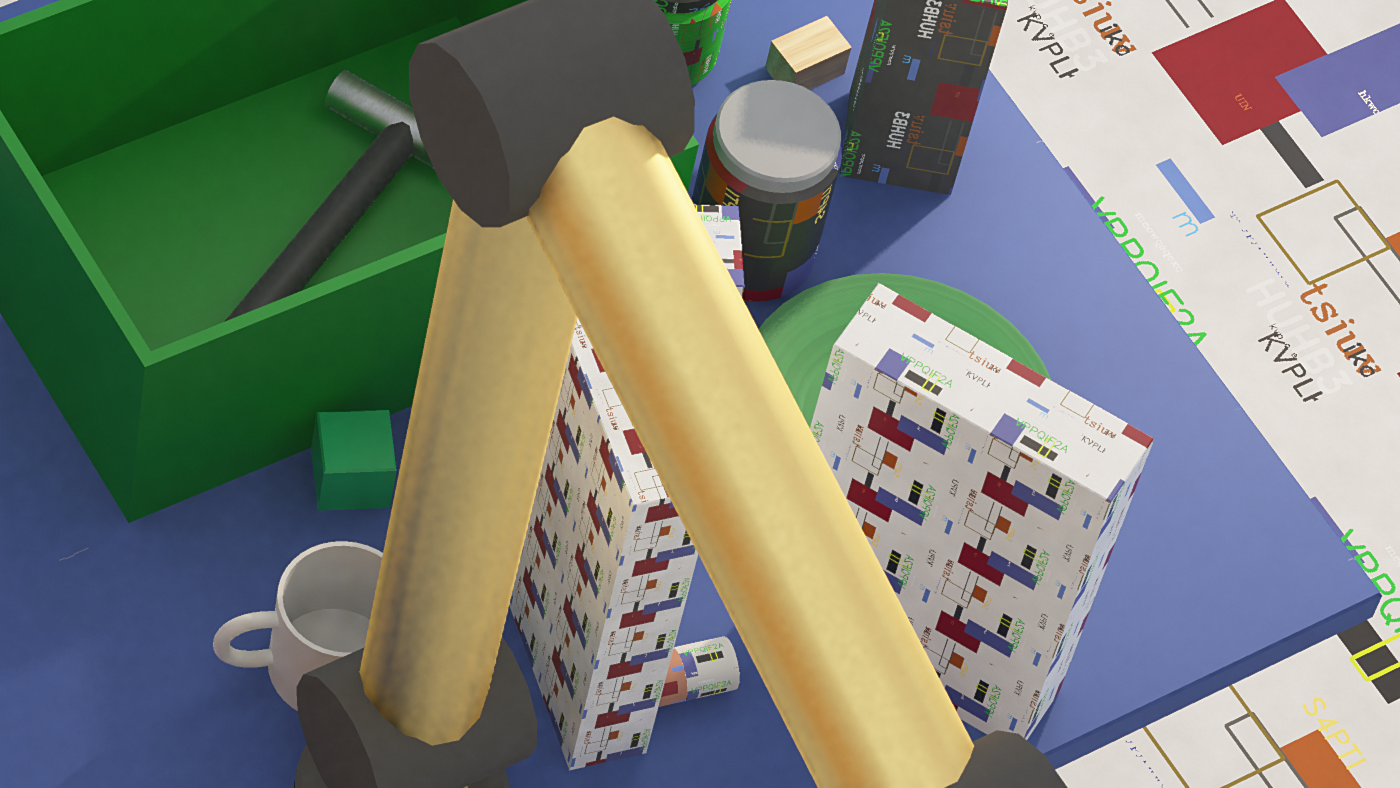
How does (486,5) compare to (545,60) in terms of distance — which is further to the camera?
(486,5)

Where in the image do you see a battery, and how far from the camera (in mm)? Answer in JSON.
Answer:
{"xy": [700, 671], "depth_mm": 3382}

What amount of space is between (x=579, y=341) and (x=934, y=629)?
1.080ft

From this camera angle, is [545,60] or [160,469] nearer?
[545,60]

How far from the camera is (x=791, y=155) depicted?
347.9 cm

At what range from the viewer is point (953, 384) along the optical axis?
321.4 cm

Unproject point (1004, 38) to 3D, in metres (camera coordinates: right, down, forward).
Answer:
(0.247, -0.289, 4.575)

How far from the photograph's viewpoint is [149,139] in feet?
11.74

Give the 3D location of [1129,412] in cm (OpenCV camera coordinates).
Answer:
(27.2, 1.2, 357.0)

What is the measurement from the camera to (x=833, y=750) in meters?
2.63

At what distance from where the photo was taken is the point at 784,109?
3498 mm

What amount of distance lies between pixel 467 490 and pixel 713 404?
0.33 meters

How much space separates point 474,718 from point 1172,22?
1581mm

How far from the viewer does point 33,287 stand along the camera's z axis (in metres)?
3.41

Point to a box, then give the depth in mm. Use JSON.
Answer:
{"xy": [976, 500], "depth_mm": 3253}

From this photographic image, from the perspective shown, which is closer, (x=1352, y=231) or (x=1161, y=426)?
(x=1161, y=426)

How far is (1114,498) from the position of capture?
3190mm

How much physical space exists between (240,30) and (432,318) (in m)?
0.69

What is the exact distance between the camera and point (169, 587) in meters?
3.40
